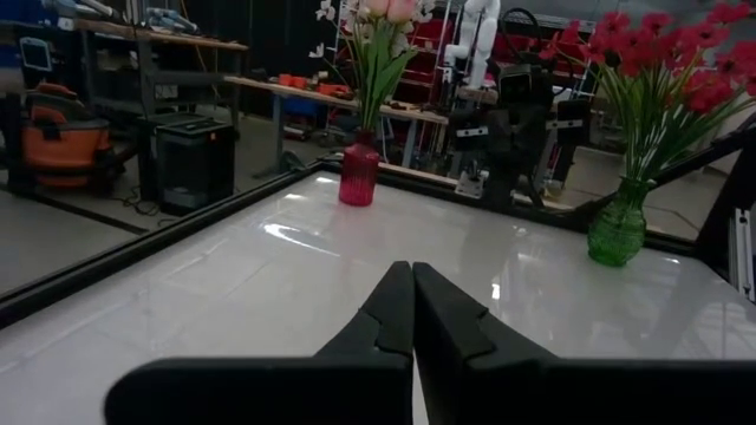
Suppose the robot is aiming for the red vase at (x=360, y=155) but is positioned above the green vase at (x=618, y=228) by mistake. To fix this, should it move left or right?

left

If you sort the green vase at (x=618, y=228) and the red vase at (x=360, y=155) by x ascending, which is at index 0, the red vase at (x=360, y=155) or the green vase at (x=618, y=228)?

the red vase

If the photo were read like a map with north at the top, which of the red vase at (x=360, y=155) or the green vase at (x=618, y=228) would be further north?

the red vase

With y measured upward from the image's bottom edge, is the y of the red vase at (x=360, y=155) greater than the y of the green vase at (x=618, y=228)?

yes

